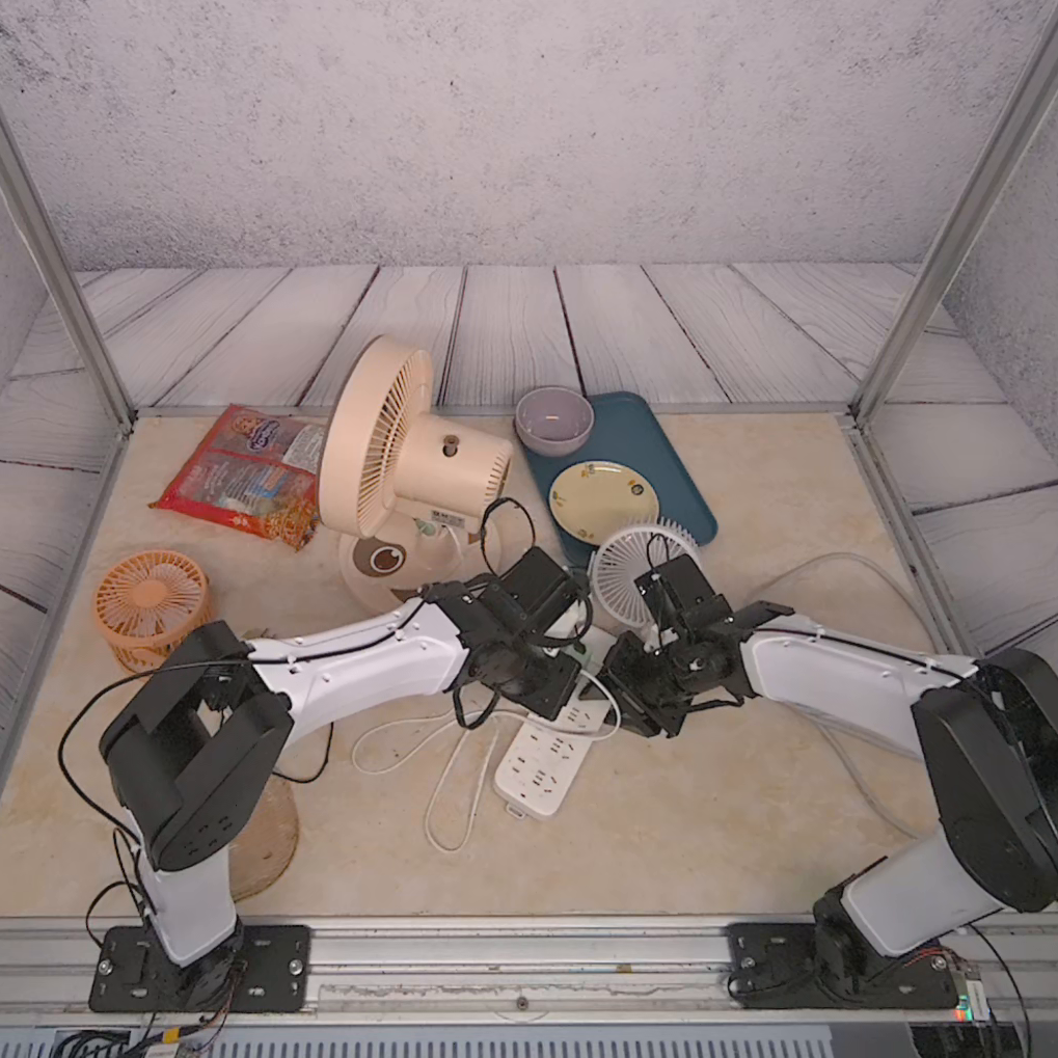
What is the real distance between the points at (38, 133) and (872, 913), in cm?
115.7
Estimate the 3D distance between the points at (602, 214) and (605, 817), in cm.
72.9
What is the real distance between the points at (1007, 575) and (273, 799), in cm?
91.9
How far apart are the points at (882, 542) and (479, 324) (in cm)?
63.9
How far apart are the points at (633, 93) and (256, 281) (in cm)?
54.7
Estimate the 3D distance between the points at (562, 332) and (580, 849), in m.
0.691
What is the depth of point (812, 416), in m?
1.244
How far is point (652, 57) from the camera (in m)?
0.877
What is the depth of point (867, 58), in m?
0.878
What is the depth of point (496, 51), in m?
0.874
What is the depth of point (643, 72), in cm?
88.8
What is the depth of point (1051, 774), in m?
0.474
